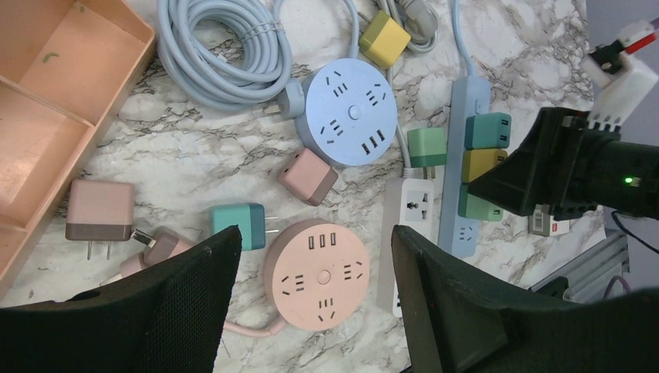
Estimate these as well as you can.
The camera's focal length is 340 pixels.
Seen from the wrist camera, the blue power strip seen at (470, 93) is offset from the fingertips by 0.18 meters to the right.
From the hand's current position, the green plug seen at (427, 139) is to the right.
Along the tool axis, the green plug seen at (427, 139) sits beyond the tool tip by 0.21 meters.
In the gripper's forward direction, the gap from the tips to the pink round power strip seen at (316, 276) measures 0.07 meters.
